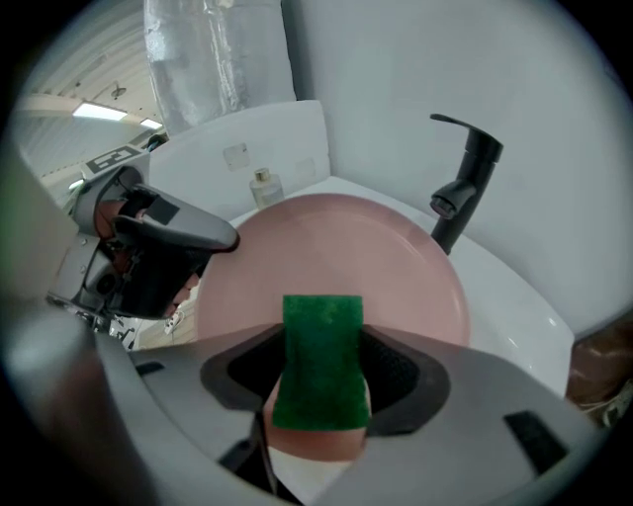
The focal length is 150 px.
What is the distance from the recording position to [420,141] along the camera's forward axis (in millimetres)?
213

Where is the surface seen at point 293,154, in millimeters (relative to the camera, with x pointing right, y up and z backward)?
(-75, 263, -359)

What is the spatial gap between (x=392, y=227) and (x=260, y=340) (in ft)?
0.564

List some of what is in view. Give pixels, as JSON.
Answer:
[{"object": "pink plate", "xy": [346, 258]}]

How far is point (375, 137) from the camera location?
0.284 m

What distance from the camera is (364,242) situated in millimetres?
167

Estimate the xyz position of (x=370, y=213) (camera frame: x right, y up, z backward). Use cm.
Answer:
(5.9, 4.5, -17.2)

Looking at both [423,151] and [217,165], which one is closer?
[423,151]

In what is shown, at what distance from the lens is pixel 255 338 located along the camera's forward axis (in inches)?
2.81

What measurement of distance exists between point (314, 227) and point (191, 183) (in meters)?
0.350

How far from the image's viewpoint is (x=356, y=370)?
0.087 metres

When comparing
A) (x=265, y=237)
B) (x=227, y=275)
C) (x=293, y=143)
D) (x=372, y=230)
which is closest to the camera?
(x=227, y=275)

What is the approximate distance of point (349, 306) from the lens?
99 mm

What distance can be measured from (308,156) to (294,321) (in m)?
0.428

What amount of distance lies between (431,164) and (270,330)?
1.142ft

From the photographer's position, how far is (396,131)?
0.786 feet

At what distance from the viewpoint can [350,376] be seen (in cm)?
8.5

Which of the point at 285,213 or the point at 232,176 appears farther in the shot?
the point at 232,176
